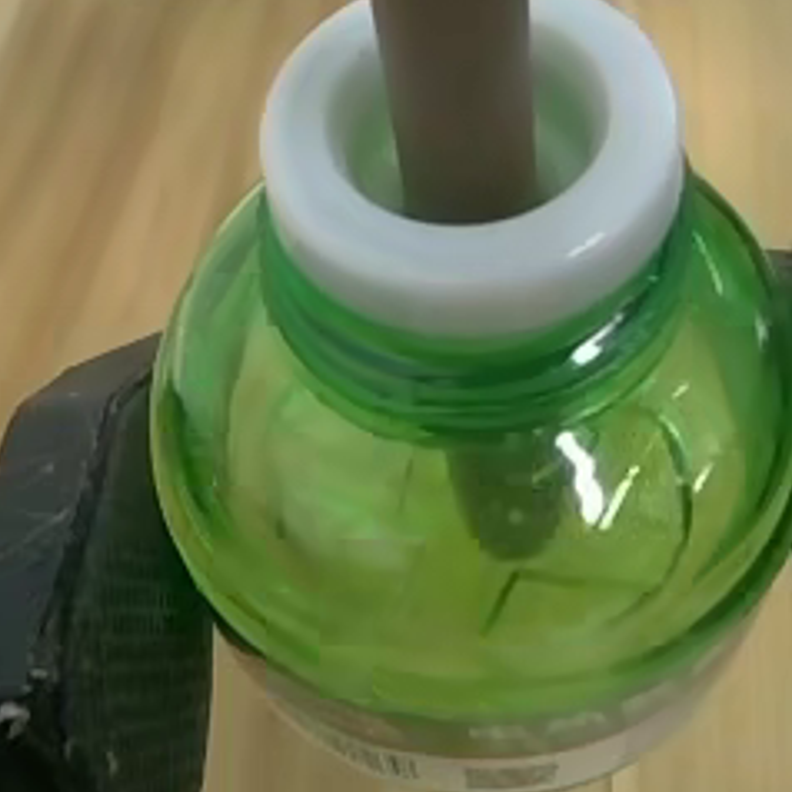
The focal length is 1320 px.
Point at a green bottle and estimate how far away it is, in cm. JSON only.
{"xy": [487, 474], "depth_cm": 7.5}
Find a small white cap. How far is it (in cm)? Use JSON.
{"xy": [487, 281], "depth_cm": 6.7}
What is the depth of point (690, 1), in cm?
32.6
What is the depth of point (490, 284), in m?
0.067
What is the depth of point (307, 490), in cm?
7.8
